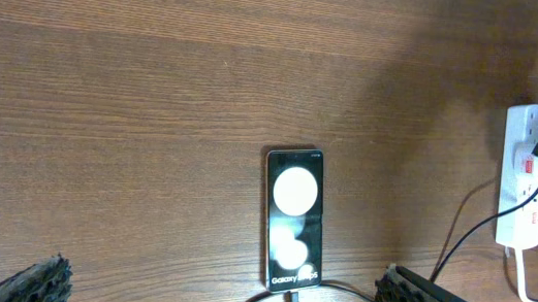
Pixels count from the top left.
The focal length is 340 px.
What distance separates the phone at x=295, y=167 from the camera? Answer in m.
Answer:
0.383 m from the camera.
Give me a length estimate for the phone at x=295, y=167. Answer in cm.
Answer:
16.1 cm end to end.
